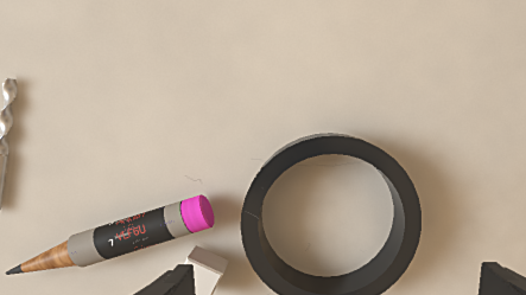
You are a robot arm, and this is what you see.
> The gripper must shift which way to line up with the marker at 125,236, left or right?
left
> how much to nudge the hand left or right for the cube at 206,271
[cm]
left: 6.3
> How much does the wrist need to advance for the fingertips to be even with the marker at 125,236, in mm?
86
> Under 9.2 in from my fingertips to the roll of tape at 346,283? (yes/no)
Yes
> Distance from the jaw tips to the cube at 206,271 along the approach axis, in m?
0.085
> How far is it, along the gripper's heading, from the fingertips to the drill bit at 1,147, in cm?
9.8
